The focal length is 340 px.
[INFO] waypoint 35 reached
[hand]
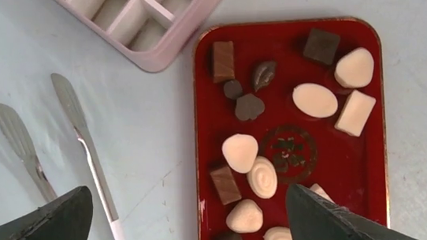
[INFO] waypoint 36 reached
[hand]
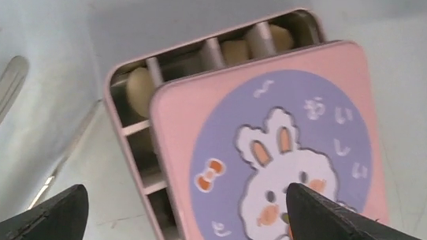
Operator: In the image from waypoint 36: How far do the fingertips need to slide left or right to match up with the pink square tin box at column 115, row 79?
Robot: 5.6 centimetres left
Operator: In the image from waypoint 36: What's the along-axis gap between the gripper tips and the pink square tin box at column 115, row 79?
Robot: about 12.5 centimetres
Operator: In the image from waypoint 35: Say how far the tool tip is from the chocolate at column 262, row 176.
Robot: about 17.0 centimetres
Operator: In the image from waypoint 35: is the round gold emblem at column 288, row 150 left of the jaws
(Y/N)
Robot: N
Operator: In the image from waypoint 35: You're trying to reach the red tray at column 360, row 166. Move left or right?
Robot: right
